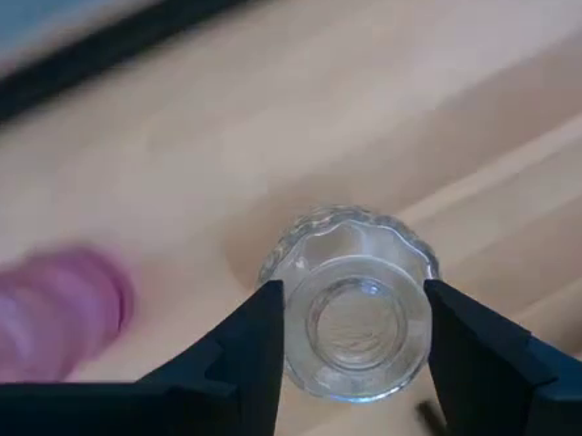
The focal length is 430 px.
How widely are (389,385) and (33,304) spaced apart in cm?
16.1

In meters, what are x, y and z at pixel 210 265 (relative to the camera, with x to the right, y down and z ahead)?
(-0.047, 0.028, 0.252)

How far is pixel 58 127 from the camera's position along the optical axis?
0.243 meters

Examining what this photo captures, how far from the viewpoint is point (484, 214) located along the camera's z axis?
25.8 cm

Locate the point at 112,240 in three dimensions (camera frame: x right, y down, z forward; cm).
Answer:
(-10.2, 1.3, 24.8)

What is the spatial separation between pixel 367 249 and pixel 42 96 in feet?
0.707

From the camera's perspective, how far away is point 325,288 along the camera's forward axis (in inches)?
4.00

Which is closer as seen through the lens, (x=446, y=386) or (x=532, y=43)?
(x=446, y=386)

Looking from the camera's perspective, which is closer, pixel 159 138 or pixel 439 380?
pixel 439 380

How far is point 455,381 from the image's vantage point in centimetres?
8.3

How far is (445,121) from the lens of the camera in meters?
0.253

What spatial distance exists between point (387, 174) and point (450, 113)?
0.177 ft

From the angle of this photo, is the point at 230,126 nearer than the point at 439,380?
No

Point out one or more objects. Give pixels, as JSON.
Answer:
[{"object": "clear vase", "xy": [345, 305]}]

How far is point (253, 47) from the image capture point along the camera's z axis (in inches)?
9.66

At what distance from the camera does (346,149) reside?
252 millimetres

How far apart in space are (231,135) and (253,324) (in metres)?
0.185

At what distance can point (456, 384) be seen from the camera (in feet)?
0.271
